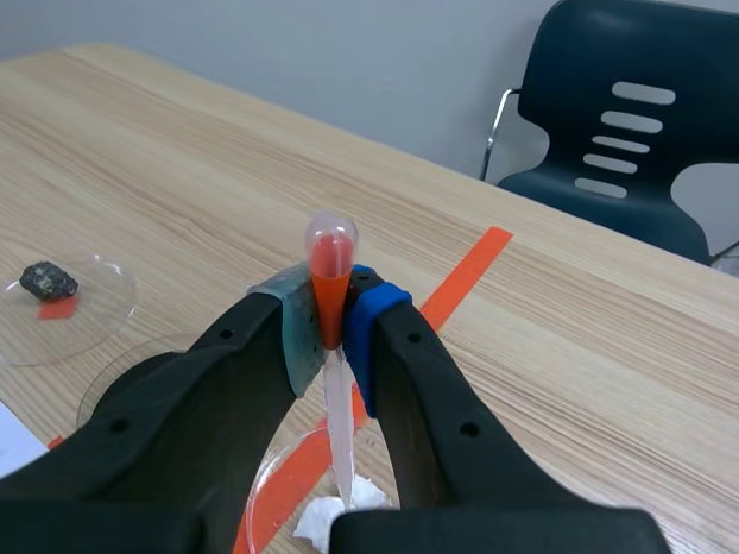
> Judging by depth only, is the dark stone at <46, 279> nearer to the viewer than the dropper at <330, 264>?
Nope.
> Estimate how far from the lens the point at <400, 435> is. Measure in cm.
8 centimeters.
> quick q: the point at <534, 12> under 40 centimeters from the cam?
Nope.
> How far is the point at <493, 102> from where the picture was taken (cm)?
101 centimeters.
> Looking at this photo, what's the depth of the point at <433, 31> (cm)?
94 centimeters.
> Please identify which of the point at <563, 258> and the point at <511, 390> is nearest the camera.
The point at <511, 390>.
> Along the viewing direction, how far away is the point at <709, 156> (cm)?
89 centimeters.
